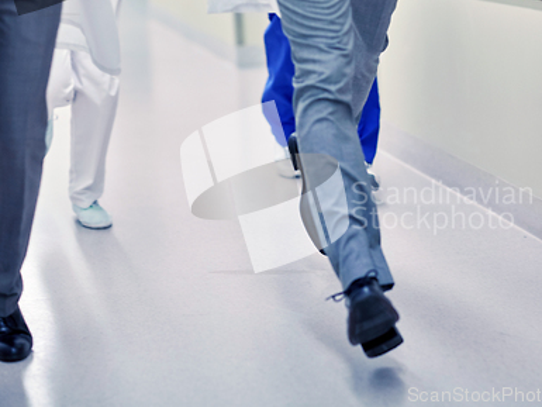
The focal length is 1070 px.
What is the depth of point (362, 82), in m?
2.58
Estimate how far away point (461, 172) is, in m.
3.28
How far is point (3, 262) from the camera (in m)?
2.35
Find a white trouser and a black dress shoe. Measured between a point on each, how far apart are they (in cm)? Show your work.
White trouser: at (85, 119), depth ≈ 295.0 cm
Black dress shoe: at (370, 317), depth ≈ 219.5 cm
Offset in the image plane ≈ 90.1 cm
Depth offset = 295.0 - 219.5 = 75.5 cm
Distance = √(offset in the image plane² + depth offset²) = √(90.1² + 75.5²) = 117.6 cm
